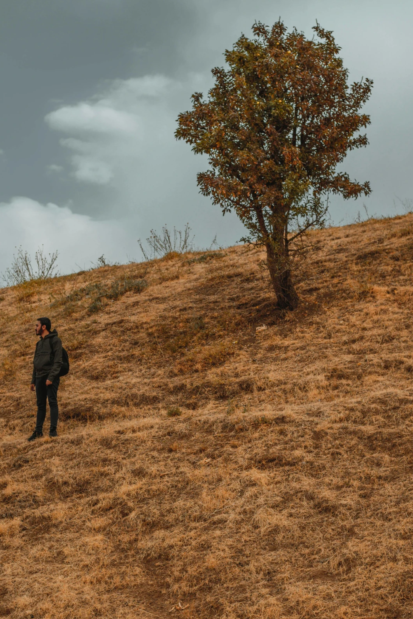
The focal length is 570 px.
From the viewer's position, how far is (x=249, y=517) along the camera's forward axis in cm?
629

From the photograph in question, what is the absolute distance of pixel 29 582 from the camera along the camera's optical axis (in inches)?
231

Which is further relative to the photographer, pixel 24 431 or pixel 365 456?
pixel 24 431

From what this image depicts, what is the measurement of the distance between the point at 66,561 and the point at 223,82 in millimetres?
10460

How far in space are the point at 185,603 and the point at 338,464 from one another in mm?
2640

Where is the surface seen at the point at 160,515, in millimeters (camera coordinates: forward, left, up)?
(6748, 553, -2478)

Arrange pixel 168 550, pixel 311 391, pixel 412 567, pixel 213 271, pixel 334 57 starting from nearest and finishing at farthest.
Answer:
pixel 412 567 → pixel 168 550 → pixel 311 391 → pixel 334 57 → pixel 213 271

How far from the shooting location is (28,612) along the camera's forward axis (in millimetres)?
5353

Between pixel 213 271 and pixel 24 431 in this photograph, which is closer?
pixel 24 431

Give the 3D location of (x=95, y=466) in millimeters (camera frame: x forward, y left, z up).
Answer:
(8268, 1626, -2308)

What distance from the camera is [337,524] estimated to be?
5831 mm

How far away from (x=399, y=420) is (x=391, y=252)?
7.92 m

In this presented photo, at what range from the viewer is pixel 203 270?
18.4 metres

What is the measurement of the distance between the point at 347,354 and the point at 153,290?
840 cm

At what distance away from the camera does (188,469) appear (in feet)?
25.0

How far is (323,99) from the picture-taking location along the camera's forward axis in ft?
40.2

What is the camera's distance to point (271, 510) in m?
6.31

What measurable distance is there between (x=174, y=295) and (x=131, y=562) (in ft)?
35.4

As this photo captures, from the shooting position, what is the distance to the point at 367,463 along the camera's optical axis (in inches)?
268

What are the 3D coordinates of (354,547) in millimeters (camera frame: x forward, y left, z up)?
(5373, -1427, -2289)

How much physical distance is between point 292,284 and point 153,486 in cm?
692

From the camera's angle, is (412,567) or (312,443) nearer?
(412,567)

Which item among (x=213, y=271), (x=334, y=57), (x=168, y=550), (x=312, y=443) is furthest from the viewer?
(x=213, y=271)
